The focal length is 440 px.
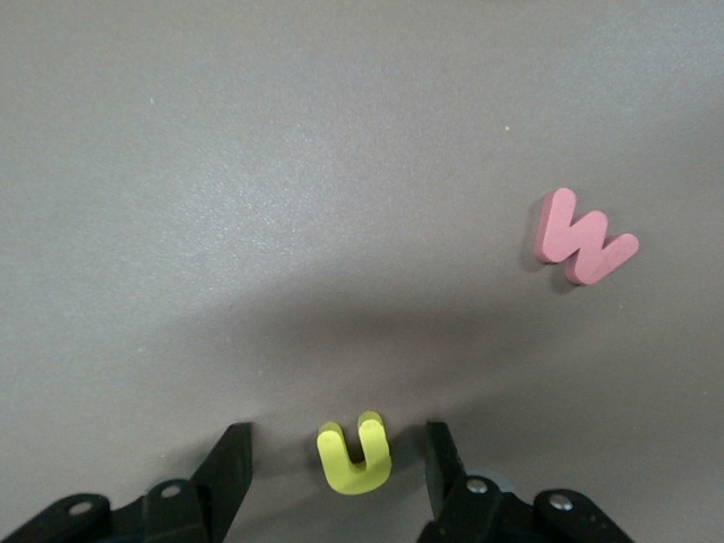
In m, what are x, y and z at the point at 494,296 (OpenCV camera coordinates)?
(0.046, 0.007, 0.155)

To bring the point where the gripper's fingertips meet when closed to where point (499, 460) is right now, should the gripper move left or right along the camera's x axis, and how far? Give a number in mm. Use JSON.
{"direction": "right", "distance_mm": 59}

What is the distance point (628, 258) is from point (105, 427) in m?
0.189

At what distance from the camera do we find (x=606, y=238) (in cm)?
15.7

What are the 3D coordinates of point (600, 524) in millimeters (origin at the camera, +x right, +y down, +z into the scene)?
(52, 55, 96)

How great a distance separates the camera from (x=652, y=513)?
0.531 ft

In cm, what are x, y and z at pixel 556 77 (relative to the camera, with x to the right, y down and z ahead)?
(6.8, -7.1, 15.4)

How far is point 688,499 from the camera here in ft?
0.534

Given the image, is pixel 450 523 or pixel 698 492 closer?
pixel 450 523

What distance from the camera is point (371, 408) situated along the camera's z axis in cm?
15.4

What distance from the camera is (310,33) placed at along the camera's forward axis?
149 millimetres

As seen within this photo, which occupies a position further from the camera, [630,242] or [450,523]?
[630,242]

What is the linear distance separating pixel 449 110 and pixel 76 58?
0.126m

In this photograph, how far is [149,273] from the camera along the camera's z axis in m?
0.148

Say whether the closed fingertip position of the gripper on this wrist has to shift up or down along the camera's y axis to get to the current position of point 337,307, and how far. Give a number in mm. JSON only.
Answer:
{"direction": "up", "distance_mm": 52}

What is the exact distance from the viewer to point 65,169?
14.5 centimetres

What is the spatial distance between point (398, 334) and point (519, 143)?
80 millimetres

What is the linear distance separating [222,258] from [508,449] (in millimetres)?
122

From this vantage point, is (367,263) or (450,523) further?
(367,263)

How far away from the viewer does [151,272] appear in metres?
0.148

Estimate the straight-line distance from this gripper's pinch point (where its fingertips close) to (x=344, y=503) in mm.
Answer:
21

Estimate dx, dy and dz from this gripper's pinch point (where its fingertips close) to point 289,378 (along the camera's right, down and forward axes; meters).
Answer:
(-0.016, -0.027, -0.012)

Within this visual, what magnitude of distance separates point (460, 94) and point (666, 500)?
167mm

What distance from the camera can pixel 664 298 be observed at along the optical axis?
16.0cm

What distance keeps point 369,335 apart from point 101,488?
0.348 feet
